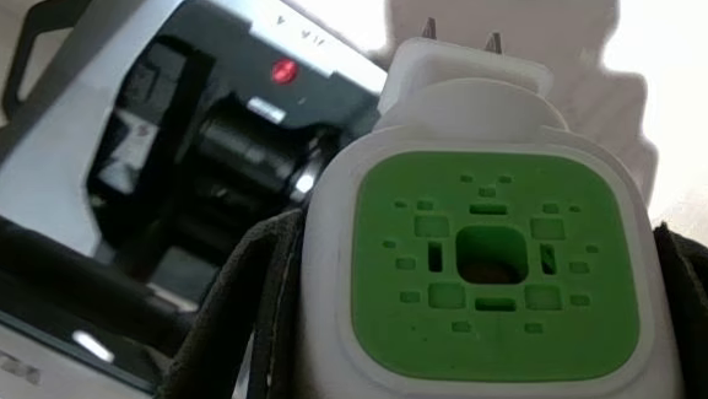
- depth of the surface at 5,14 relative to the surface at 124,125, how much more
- Estimated 8.0in.
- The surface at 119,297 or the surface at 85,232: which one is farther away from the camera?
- The surface at 85,232 is farther.
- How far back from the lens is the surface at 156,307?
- The surface at 156,307 sits about 20.8in away.
